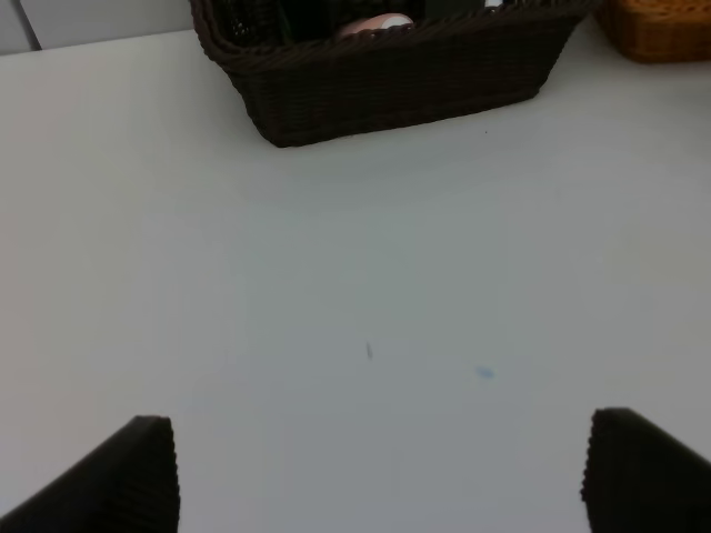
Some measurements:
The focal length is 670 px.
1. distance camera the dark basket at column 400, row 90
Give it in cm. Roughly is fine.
49 centimeters
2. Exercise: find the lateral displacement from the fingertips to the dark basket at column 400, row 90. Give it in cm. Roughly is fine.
3 centimeters right
